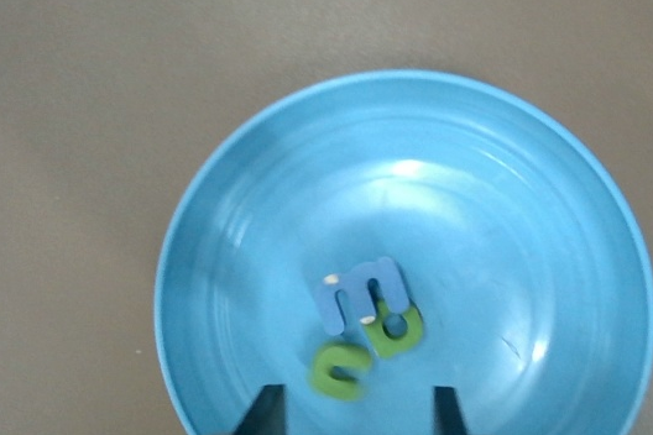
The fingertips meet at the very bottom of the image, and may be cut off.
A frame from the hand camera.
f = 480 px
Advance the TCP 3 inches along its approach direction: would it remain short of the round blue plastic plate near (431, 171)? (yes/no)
no

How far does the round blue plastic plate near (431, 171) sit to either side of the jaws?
right 28 millimeters

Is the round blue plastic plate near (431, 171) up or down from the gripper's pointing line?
up

